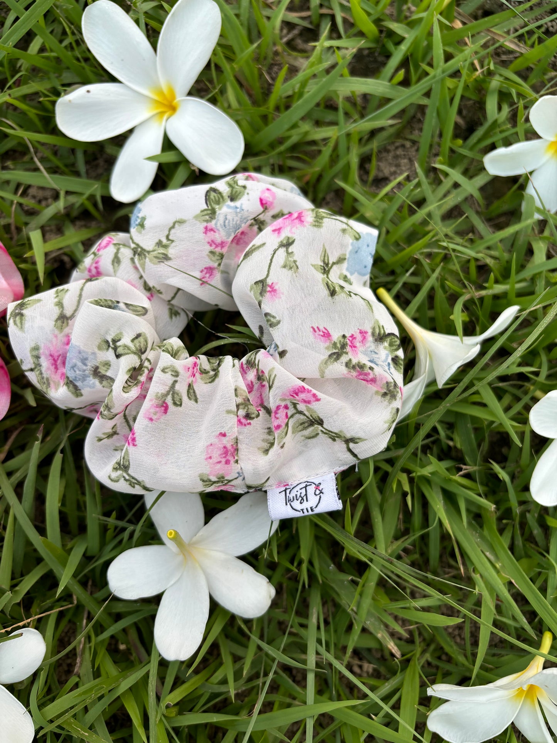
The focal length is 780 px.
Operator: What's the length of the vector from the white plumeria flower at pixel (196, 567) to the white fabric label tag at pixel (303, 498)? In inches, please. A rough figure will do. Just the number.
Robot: 2
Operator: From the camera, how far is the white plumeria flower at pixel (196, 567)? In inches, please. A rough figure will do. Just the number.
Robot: 11
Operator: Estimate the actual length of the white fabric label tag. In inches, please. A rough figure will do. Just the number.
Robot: 1
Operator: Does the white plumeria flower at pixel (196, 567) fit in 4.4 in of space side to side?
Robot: yes
